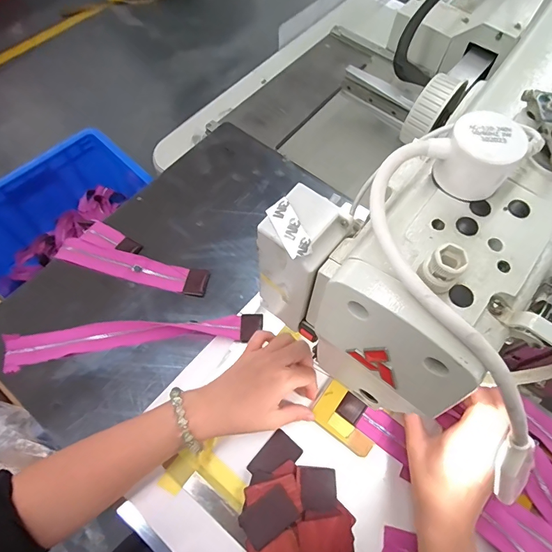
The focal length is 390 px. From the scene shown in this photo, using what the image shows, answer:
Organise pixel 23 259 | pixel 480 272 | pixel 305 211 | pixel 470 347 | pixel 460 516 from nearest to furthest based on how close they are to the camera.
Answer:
pixel 470 347
pixel 480 272
pixel 305 211
pixel 460 516
pixel 23 259

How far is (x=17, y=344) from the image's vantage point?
44.3 centimetres

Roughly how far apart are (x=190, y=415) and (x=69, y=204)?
0.731 m

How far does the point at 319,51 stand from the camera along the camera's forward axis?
0.704 m

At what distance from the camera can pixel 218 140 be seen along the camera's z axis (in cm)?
58.5

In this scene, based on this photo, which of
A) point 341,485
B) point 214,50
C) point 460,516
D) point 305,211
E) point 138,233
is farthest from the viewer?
point 214,50

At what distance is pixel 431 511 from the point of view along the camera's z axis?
33.6cm

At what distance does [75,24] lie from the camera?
6.571 ft

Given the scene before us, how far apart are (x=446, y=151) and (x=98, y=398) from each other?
415 millimetres

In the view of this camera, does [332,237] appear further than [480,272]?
Yes

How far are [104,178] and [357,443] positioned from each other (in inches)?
32.01

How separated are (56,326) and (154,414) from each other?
19.1 centimetres

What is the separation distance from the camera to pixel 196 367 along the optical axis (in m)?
0.440

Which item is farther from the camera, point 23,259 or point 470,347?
point 23,259

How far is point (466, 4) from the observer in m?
0.669

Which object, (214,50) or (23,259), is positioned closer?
(23,259)

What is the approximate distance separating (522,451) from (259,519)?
10.08 inches

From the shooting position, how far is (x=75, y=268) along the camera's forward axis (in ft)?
1.607

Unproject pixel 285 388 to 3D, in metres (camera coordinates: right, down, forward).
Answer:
(0.010, 0.109, 0.374)

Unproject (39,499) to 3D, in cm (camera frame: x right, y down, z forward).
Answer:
(-19.8, 18.7, 32.4)

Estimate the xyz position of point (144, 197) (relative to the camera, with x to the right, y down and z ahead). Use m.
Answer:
(-0.186, -0.110, 0.546)

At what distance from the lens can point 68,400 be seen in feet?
1.406

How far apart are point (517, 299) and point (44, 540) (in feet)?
1.333
